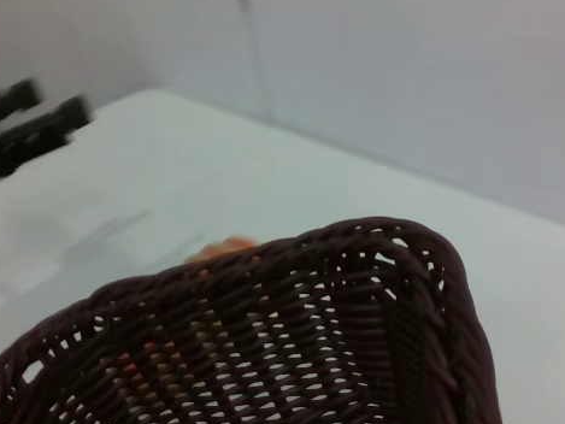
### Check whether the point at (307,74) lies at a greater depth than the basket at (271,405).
Yes

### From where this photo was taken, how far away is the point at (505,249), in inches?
23.1 inches

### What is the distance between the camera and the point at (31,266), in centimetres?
68.0 centimetres

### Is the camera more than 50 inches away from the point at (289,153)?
No

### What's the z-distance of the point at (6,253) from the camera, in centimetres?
71.1 centimetres

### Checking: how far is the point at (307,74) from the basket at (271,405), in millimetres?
413 millimetres

